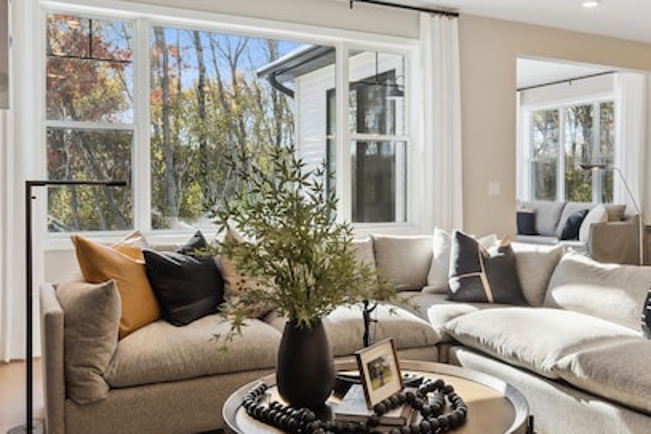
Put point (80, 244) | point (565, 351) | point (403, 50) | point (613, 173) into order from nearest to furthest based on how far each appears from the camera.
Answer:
point (565, 351) < point (80, 244) < point (403, 50) < point (613, 173)

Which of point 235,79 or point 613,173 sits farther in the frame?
point 613,173

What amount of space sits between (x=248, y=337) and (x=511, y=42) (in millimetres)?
4006

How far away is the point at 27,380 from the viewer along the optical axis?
303 cm

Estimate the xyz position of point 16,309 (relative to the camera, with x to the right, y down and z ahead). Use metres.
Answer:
(-1.89, 0.57, 4.42)

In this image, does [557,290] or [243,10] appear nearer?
[557,290]

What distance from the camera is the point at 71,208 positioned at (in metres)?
4.73

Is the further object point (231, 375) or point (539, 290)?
point (539, 290)

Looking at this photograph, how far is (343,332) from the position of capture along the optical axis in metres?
3.24

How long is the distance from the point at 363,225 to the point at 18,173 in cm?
251

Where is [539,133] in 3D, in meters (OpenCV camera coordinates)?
(3.05, -1.18, 9.44)

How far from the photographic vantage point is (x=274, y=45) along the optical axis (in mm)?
5269

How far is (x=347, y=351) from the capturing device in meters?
3.23

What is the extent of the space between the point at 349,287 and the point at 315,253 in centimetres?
14

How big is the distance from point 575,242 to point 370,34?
3.44 m

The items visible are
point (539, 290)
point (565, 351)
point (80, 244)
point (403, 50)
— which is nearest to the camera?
point (565, 351)

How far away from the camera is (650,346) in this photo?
8.37 feet

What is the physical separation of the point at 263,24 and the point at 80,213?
72.6 inches

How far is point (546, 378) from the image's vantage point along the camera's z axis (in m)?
2.75

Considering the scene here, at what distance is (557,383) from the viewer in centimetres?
268

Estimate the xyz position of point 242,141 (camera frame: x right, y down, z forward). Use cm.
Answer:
(-61, -56, 514)

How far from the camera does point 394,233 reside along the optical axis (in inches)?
222

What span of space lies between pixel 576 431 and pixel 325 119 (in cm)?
346
